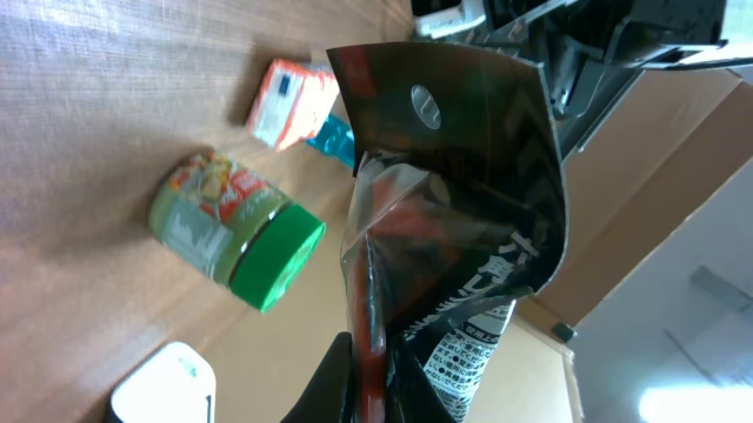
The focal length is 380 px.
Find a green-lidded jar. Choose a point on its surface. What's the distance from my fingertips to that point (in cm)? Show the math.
Where the fingertips would meet: at (371, 350), depth ≈ 9.5 cm
Green-lidded jar: at (226, 221), depth ≈ 20.1 cm
Forward = object depth - fingertip depth = 20.1 - 9.5 = 10.6 cm
Right of the fingertips ≈ -7.7 cm
Down from the fingertips ≈ -2.9 cm
Distance = √(forward² + right² + down²) = √(10.6² + (-7.7)² + (-2.9)²) = 13.4 cm
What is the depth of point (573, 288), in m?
1.091
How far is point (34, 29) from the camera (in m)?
0.108
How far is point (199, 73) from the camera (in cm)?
18.4
